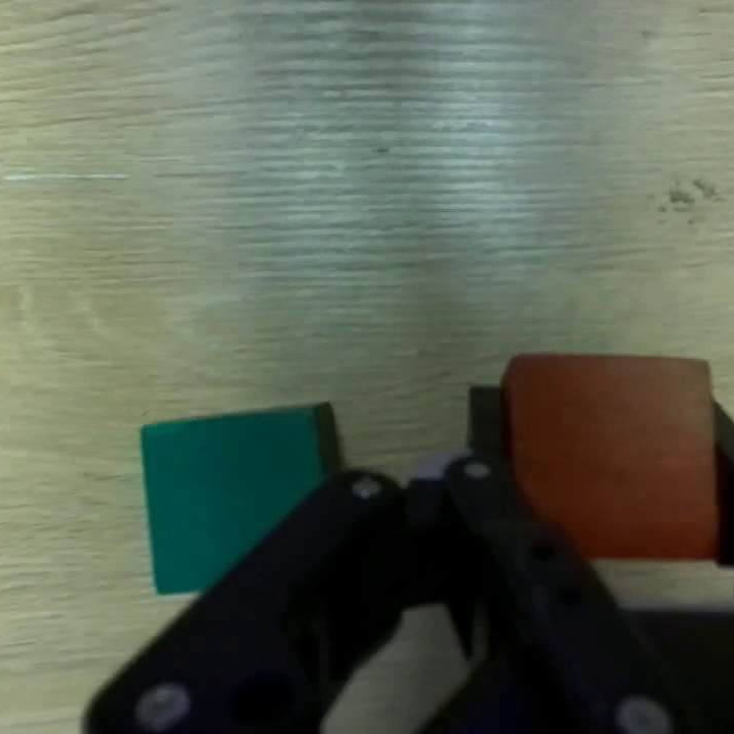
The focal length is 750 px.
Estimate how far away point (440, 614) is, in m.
0.28
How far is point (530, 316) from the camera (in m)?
0.28
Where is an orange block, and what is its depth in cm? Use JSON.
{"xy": [609, 414], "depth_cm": 15.0}
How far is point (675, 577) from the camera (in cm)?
27.7
